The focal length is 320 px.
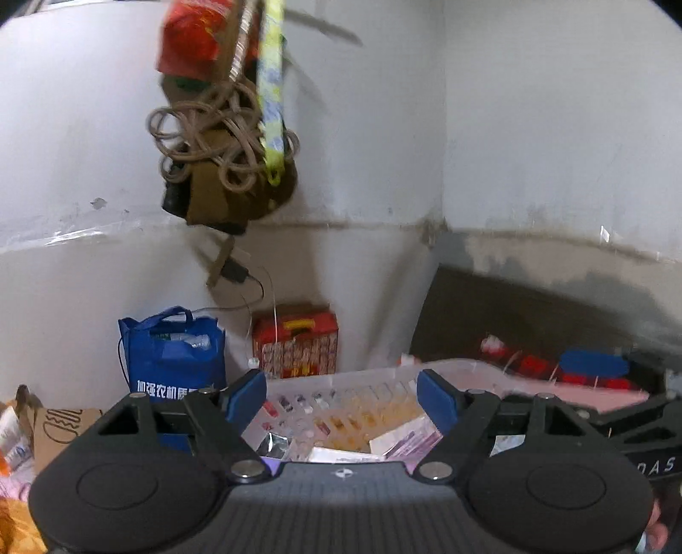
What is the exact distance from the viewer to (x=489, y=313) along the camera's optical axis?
40.35 inches

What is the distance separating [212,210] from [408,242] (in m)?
0.79

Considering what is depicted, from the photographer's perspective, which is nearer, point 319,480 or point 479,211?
point 319,480

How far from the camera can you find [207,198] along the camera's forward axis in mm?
527

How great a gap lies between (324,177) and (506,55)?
92.5cm

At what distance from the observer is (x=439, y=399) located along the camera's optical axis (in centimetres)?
12.1

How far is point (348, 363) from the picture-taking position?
44.74 inches

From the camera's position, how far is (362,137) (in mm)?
939

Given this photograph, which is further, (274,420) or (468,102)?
(468,102)

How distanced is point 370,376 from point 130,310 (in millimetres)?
663

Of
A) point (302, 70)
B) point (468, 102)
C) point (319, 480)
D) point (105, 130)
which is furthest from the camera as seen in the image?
point (468, 102)

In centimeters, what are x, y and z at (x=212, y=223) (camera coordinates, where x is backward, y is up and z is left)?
(-57.2, 15.6, 24.8)

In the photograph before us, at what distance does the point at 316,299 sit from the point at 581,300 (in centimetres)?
85.9

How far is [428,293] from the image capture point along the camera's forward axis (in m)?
1.25

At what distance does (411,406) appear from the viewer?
1.036ft

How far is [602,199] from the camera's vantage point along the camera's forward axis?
698mm

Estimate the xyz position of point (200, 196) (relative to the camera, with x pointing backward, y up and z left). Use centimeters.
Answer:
(-52.1, 19.7, 25.6)

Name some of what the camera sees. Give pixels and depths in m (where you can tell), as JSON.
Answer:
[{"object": "dark board", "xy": [532, 323], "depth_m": 0.894}, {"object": "blue tote bag", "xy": [174, 353], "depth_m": 0.635}, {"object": "clear slotted plastic basket", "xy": [375, 375]}, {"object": "red carton", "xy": [298, 341], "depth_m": 0.926}]
